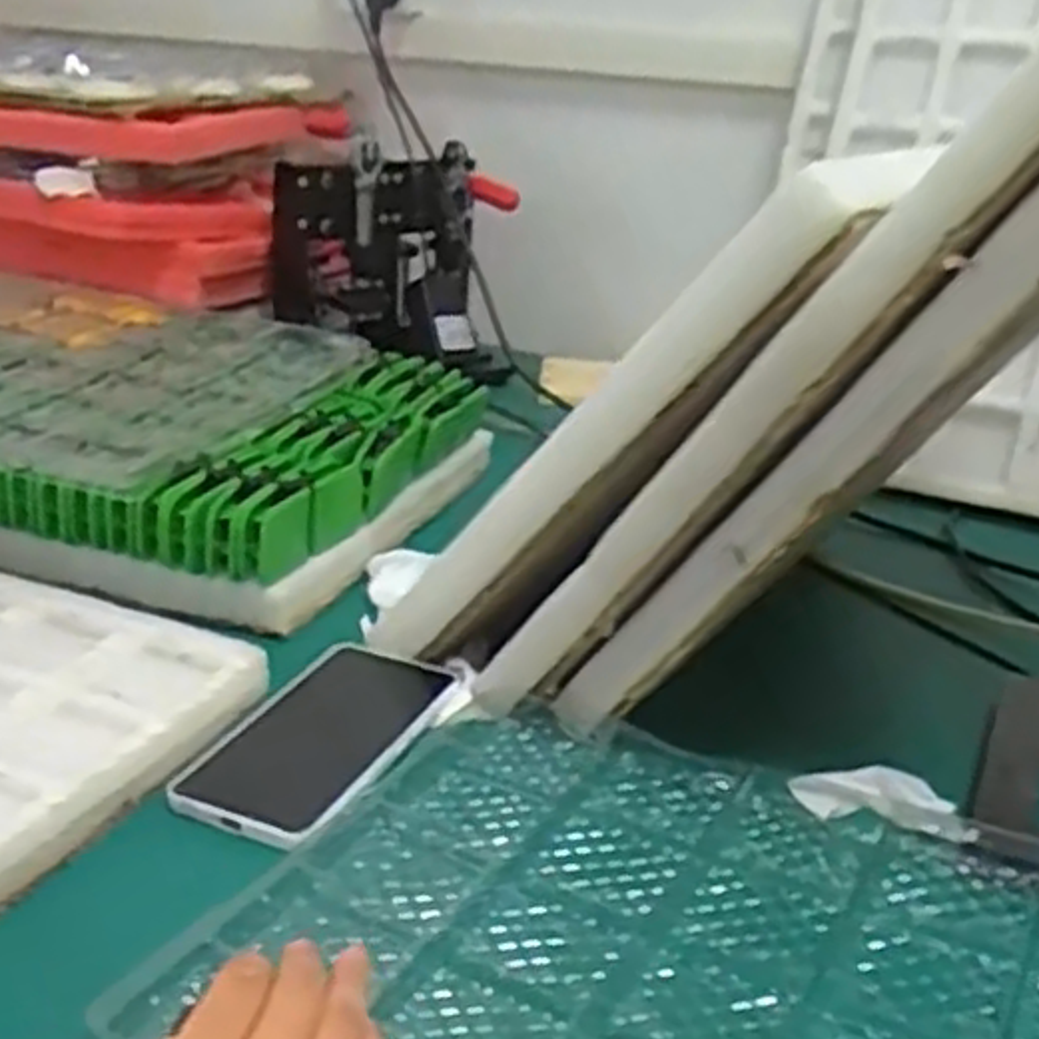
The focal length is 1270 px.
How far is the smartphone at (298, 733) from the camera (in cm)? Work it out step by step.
Opposite edges: (169, 804), (463, 685)
Actual span parallel to the image plane ≈ 16.0 cm
Span in the image = √((463 - 169)² + (804 - 685)²) = 317 px
Depth = focal length × actual span / span in the image = 1270 × 16.0 / 317 = 64.1 cm
